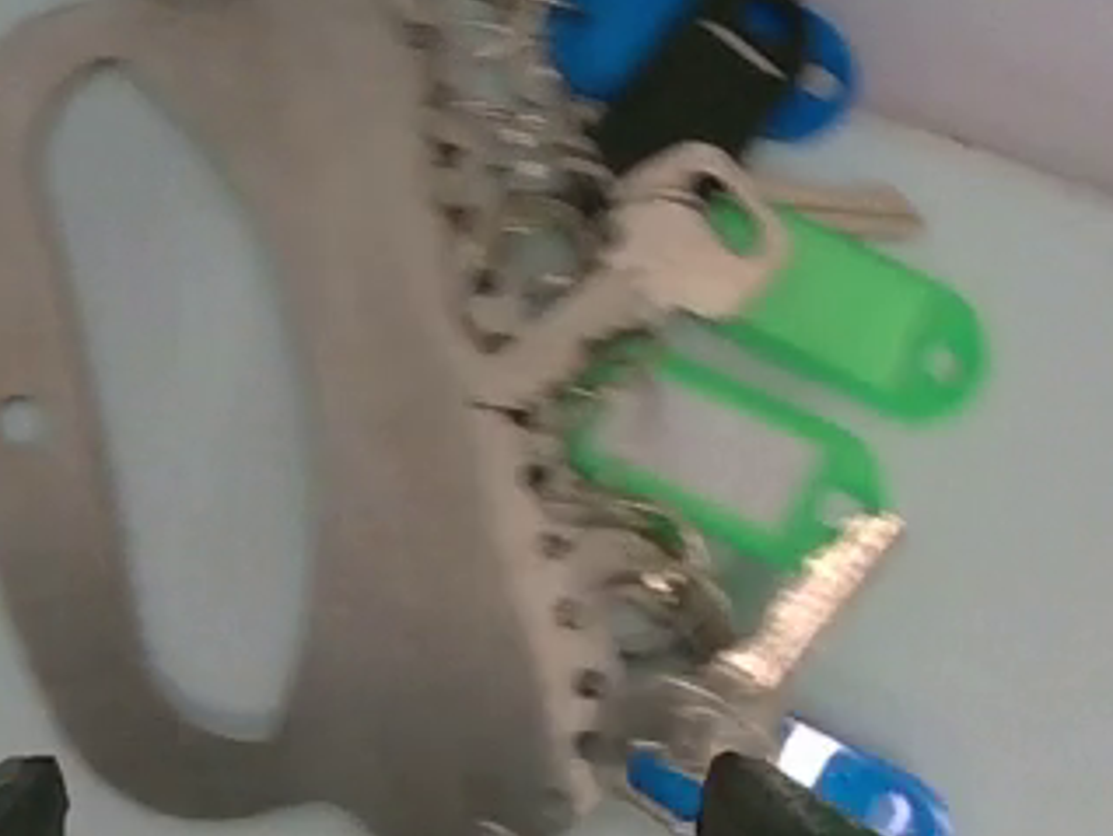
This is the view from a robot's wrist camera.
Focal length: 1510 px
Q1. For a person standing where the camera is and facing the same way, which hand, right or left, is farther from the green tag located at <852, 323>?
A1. Left

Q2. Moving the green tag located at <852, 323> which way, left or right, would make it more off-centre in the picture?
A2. Right

